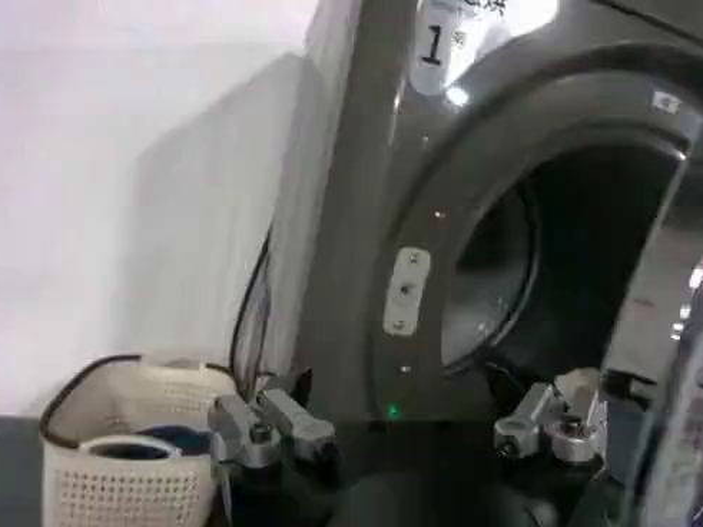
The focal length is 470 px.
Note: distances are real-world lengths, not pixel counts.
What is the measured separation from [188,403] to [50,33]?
84.5 cm

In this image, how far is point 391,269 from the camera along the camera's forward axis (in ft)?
1.419

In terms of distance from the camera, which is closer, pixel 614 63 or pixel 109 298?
pixel 614 63

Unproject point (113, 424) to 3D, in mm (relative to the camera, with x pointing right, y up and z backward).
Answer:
(-477, -325, -977)

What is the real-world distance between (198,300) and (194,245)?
0.131 metres

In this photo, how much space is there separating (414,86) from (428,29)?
0.049 m

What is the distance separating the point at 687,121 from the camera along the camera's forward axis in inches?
18.49

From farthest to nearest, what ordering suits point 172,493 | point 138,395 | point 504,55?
point 138,395 → point 172,493 → point 504,55

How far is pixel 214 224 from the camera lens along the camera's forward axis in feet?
3.802

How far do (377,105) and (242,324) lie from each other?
0.853 meters

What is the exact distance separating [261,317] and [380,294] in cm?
75.9

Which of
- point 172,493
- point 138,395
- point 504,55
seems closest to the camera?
point 504,55

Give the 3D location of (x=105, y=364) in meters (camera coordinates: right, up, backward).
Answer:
(-0.495, -0.204, -0.982)

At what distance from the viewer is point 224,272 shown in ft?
3.843

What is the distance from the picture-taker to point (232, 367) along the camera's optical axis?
3.806 feet

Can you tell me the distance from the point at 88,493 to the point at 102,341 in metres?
0.561

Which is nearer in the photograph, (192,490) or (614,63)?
(614,63)

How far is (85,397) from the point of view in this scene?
0.870m

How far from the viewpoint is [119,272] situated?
1.132m

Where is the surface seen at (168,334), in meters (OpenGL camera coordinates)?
(-0.438, -0.170, -1.161)

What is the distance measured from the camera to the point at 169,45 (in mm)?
1105

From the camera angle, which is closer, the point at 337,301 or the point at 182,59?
the point at 337,301

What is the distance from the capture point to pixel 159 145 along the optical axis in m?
1.124
